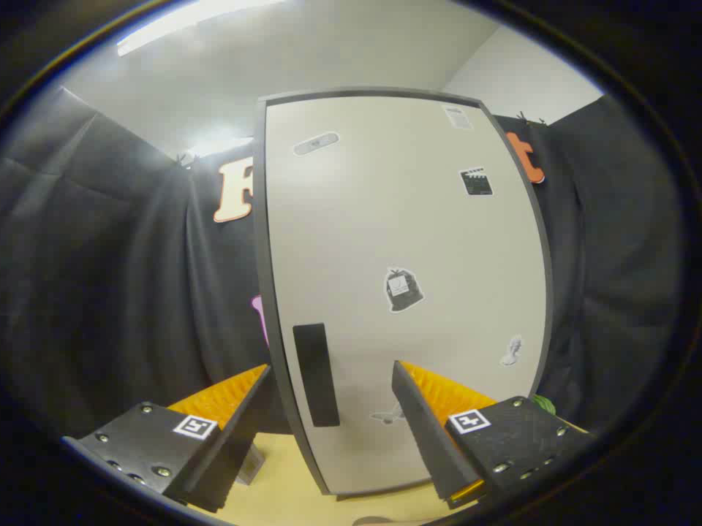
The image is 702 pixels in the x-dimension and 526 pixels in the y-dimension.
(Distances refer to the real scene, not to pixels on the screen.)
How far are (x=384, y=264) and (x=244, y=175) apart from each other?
1125 mm

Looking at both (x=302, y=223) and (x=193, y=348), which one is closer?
(x=302, y=223)

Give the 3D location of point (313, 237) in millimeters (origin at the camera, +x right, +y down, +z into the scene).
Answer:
(-37, -29, 237)

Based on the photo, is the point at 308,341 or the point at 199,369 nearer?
the point at 308,341

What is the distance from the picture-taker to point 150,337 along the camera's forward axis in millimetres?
622

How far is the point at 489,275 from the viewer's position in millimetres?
241

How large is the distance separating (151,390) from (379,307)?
94.9 centimetres

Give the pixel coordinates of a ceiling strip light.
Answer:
[180, 21]

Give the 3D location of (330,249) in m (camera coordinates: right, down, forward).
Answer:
(-0.020, -0.015, 0.236)

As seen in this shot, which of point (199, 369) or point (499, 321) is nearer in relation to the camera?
point (499, 321)

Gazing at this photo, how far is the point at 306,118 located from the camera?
25.9 cm

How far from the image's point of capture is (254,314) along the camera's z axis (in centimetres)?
87.5

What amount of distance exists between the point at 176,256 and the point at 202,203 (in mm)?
324

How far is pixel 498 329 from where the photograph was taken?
0.760 ft

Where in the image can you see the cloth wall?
(80, 292)

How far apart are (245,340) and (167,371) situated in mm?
384

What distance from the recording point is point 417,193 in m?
0.251

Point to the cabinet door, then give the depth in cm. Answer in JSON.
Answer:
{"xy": [401, 241], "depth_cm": 24.2}

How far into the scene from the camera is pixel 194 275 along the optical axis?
0.839 meters

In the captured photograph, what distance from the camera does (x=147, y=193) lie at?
0.704 metres
